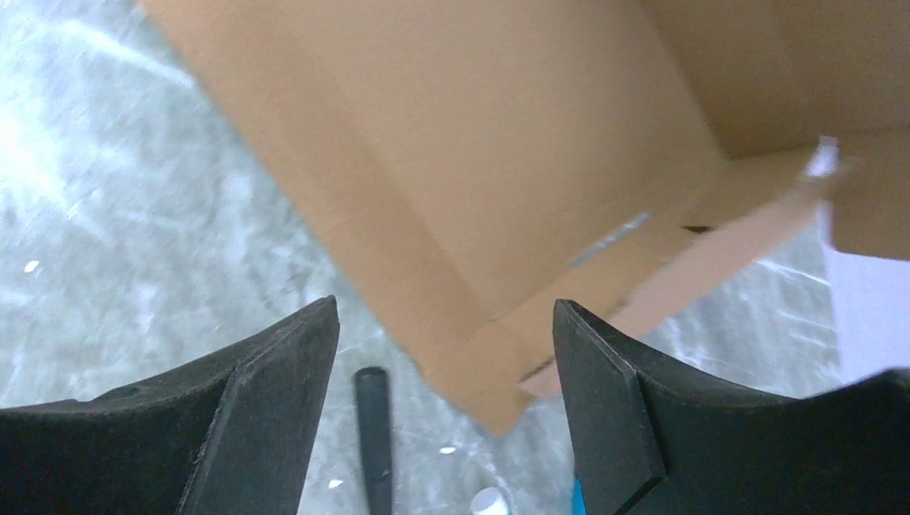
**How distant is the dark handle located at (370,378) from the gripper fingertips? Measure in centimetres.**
12.5 cm

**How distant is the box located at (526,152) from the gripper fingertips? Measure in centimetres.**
16.5 cm

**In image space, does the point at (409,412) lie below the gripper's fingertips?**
yes

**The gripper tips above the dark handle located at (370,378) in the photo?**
yes

